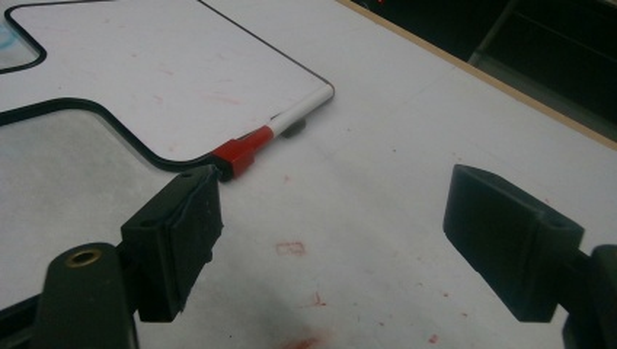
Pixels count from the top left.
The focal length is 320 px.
closest to lens, the surface at (306, 98) or the surface at (502, 325)	The surface at (502, 325)
the surface at (425, 29) to the surface at (502, 325) dist	174.4 cm
distance camera to the surface at (496, 67)	146.7 cm
